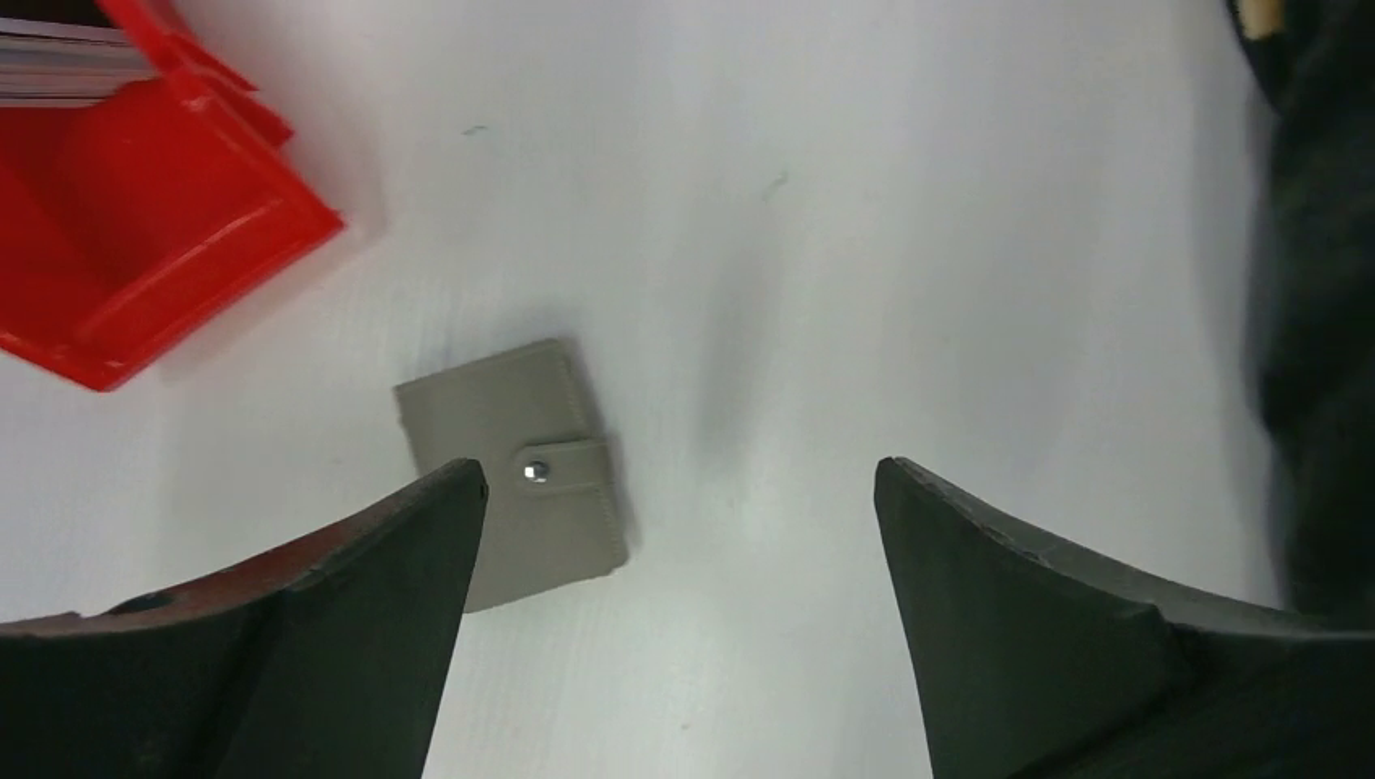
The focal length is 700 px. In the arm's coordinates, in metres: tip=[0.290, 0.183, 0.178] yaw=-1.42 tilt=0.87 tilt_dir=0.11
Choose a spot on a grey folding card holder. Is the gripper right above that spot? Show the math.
Grey folding card holder: at (498, 413)
Spot straight below the gripper: (661, 421)
Gap right in the image ≈ -0.071 m
Gap up in the image ≈ 0.004 m
Image right, in the arm's axes = (cos(yaw), sin(yaw)) = (cos(-1.42), sin(-1.42)) = (0.150, -0.989)
Image up, in the arm's axes = (-sin(yaw), cos(yaw)) = (0.989, 0.150)
Move = gap right · image right + gap up · image up = -0.071 · (0.150, -0.989) + 0.004 · (0.989, 0.150) = (-0.007, 0.071) m
Goal = tip + move = (0.290, 0.183) + (-0.007, 0.071) = (0.283, 0.254) m
Distance to move = √((-0.007)² + 0.071²) = 0.071 m
Lined up (within 0.02 m)? 0.071 ≥ 0.02, so no
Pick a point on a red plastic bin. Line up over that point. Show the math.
Red plastic bin: at (159, 210)
Spot straight below the gripper: (661, 421)
Gap right in the image ≈ -0.218 m
Gap up in the image ≈ 0.092 m
Image right, in the arm's axes = (cos(yaw), sin(yaw)) = (cos(-1.42), sin(-1.42)) = (0.150, -0.989)
Image up, in the arm's axes = (-sin(yaw), cos(yaw)) = (0.989, 0.150)
Move = gap right · image right + gap up · image up = -0.218 · (0.150, -0.989) + 0.092 · (0.989, 0.150) = (0.058, 0.229) m
Goal = tip + move = (0.290, 0.183) + (0.058, 0.229) = (0.348, 0.412) m
Distance to move = √(0.058² + 0.229²) = 0.236 m
Lined up before moving (within 0.02 m)? 0.236 ≥ 0.02, so no
